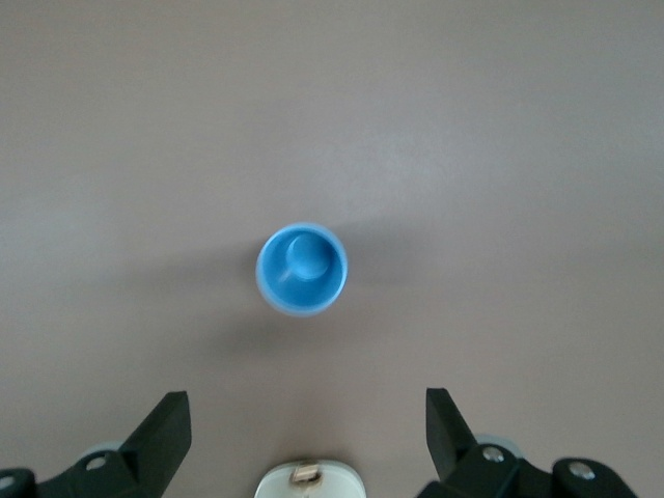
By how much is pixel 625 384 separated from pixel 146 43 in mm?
711

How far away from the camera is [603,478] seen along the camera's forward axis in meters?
0.092

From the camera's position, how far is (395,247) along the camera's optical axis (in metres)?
0.482

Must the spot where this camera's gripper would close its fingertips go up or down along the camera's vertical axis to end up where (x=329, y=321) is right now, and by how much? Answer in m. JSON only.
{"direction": "down", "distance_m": 0.026}

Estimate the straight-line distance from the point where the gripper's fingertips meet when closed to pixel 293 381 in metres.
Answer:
0.352

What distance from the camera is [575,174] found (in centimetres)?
47.4

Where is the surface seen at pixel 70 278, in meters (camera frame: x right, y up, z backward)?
(-0.321, -0.034, -0.483)

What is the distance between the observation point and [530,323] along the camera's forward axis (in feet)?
1.614

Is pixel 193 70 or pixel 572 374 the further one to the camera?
pixel 572 374

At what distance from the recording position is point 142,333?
490 mm

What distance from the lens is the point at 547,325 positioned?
1.615 ft

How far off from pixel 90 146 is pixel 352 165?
30.7 cm

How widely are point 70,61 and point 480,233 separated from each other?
519mm

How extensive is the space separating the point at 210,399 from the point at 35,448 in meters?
0.232

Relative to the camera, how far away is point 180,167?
0.470 metres

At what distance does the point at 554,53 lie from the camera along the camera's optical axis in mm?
460

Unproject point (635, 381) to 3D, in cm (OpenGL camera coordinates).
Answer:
(37.9, -16.5, -50.1)

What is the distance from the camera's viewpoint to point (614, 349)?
1.628 ft

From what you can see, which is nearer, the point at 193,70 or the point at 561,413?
the point at 193,70

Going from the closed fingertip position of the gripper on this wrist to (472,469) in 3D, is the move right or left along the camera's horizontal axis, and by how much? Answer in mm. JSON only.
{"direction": "right", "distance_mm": 45}

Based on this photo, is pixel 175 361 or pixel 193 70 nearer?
pixel 193 70

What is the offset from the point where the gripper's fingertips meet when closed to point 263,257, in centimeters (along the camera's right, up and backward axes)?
(-5.7, 5.3, -21.7)

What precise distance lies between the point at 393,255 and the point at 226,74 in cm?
28.7

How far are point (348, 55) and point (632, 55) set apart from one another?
1.079 ft

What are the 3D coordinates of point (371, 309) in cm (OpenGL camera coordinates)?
(4.5, -7.2, -48.9)
